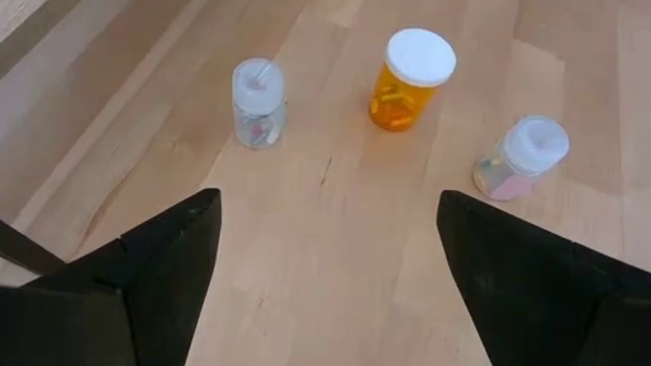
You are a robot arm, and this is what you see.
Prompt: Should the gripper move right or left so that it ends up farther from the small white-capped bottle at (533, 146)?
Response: left

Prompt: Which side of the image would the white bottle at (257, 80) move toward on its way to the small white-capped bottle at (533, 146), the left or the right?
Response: right

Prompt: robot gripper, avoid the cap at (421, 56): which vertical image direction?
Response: down

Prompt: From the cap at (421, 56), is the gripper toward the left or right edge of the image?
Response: left

